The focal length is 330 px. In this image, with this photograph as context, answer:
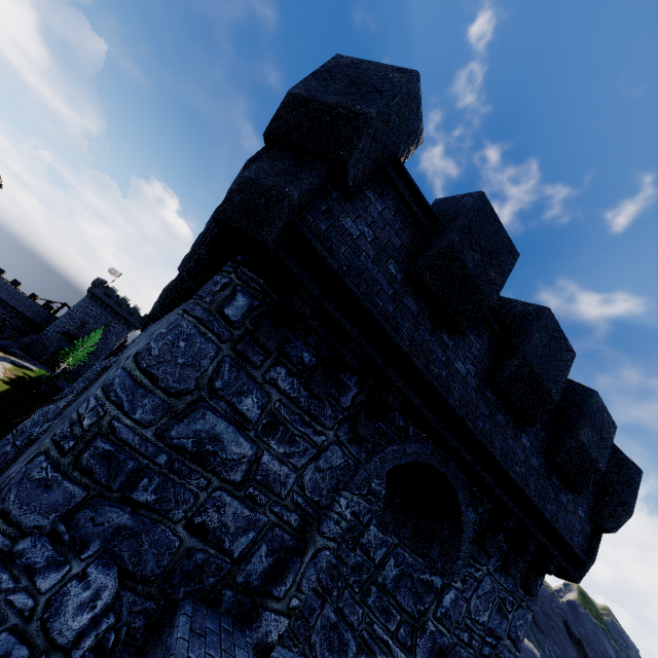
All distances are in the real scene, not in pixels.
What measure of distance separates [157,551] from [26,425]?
917 centimetres

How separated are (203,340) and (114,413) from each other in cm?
115

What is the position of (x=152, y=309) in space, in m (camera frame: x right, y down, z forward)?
(-11.30, -1.22, 21.09)

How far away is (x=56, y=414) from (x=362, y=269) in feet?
26.0

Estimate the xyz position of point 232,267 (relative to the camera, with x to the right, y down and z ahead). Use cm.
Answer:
(-125, -80, 429)

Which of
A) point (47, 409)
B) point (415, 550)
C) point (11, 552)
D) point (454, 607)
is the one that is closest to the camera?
point (11, 552)

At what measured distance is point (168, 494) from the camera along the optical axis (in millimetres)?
3635

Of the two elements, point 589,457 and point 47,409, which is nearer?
point 589,457

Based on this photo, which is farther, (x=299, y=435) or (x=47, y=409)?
(x=47, y=409)

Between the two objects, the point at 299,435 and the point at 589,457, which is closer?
the point at 299,435

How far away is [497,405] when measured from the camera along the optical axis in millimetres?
5953

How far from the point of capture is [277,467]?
14.1 ft

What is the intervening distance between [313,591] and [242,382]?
861 cm

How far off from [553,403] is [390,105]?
5.67 meters

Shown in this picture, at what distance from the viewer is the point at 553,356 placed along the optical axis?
600 cm

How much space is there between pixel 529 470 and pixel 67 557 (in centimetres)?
725

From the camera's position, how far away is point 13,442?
9031 millimetres

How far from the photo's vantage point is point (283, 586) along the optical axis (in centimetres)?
412

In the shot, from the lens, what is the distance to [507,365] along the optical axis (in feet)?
18.6

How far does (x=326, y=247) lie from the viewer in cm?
419

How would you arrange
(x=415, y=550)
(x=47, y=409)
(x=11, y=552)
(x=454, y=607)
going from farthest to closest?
(x=47, y=409) → (x=415, y=550) → (x=454, y=607) → (x=11, y=552)

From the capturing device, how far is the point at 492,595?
258 inches

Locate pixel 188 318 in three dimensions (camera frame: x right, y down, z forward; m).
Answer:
(-1.66, -0.13, 3.89)
